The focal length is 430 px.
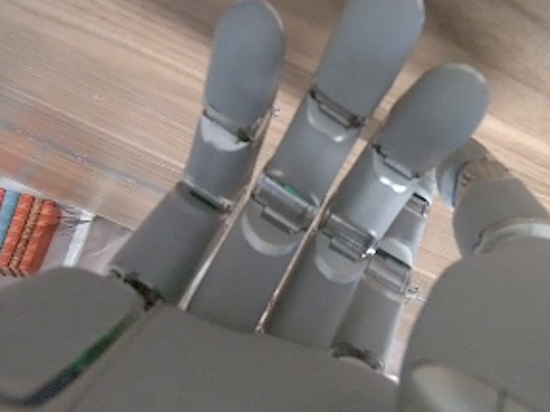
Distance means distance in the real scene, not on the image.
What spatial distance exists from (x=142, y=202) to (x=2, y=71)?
0.191 m

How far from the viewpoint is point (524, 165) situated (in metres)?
0.151

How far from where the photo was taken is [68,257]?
2.075ft

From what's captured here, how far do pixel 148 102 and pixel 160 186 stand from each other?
147 mm

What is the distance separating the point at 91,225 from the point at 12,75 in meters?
0.385

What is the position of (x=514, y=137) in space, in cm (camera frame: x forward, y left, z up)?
(14.0, -8.4, 2.2)

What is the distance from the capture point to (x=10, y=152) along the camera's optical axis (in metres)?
0.477

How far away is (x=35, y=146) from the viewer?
1.364 ft

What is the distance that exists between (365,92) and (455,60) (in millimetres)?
50

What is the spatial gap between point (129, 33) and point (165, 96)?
4.1 cm

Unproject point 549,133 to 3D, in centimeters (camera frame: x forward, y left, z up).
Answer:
(13.1, -9.1, 2.2)

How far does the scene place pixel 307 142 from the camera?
3.91 inches

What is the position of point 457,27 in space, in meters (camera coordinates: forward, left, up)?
(0.115, -0.051, 0.046)

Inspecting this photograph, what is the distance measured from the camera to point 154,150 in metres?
0.300

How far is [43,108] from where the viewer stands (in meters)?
0.316

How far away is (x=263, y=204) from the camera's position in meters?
0.098

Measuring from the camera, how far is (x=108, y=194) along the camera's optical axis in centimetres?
48.8
